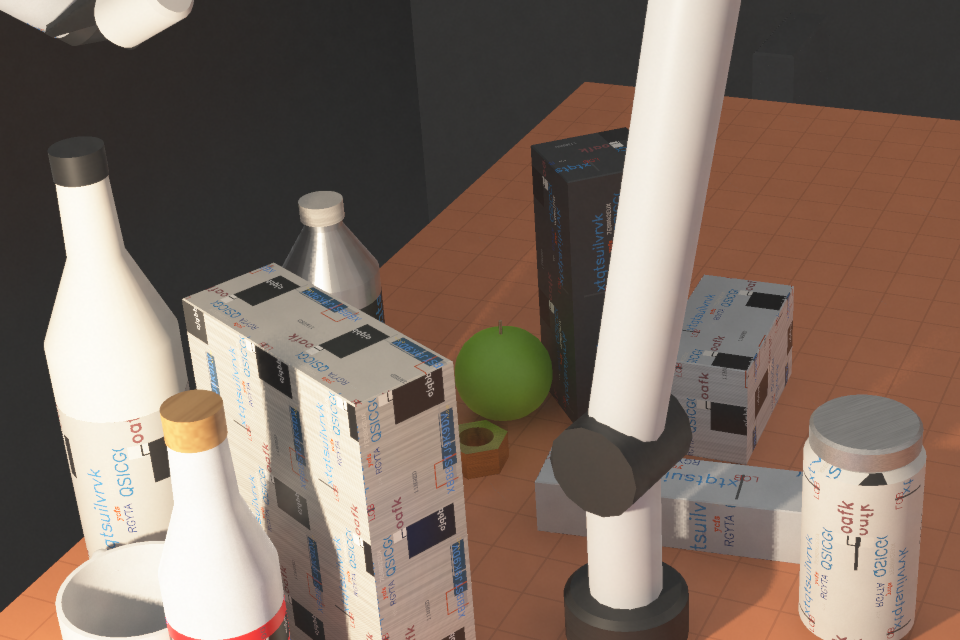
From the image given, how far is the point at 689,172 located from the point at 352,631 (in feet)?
0.99

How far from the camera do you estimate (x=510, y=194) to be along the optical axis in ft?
5.10

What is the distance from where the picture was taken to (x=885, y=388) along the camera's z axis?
121.7cm

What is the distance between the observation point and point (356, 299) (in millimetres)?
1146

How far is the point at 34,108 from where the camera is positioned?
52.12 inches

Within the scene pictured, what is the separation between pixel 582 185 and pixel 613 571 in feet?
0.91

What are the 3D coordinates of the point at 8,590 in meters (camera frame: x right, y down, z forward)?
(-0.385, 0.221, 1.386)

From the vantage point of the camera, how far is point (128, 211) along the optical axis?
145.4 cm

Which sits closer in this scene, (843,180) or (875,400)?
(875,400)

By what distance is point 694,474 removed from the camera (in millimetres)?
1067

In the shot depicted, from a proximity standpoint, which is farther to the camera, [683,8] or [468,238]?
[468,238]

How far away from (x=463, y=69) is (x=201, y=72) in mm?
1832

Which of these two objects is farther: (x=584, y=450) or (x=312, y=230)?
(x=312, y=230)

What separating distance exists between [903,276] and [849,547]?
1.584 feet

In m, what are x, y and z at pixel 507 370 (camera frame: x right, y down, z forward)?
(0.019, 0.035, 1.172)

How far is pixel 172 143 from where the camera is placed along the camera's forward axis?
149.7 centimetres

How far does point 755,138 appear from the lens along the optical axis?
5.358 feet
